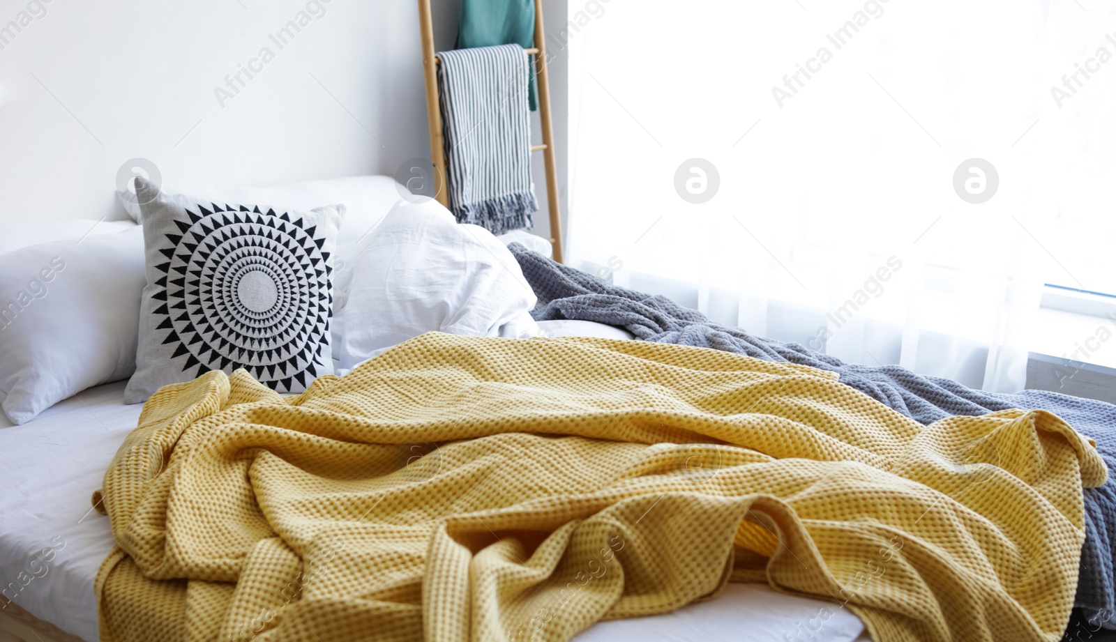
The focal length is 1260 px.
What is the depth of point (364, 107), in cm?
339.8
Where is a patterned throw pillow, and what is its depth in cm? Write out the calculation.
Position in the image: (234, 292)
Edges: (142, 305), (329, 279)
Apparent size = sqrt((329 - 142)^2 + (305 - 279)^2) = 189 px
Physical size ≈ 36.0 cm
Depth = focal length * physical size / apparent size = 1260 * 36.0 / 189 = 240.0 cm
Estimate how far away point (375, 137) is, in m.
3.45
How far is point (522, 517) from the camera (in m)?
1.84
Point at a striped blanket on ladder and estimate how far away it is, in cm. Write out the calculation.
Position in the image: (487, 136)
Edges: (480, 47), (496, 232)
Apparent size = sqrt((496 - 480)^2 + (232 - 47)^2) = 186 px
Physical size ≈ 51.7 cm
Depth = focal length * physical size / apparent size = 1260 * 51.7 / 186 = 350.2 cm
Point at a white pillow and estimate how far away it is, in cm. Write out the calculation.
Position in the image: (304, 199)
Edges: (116, 196), (402, 199)
Apparent size = sqrt((402 - 116)^2 + (199 - 196)^2) = 286 px
Physical size ≈ 67.9 cm
Depth = focal length * physical size / apparent size = 1260 * 67.9 / 286 = 299.1 cm
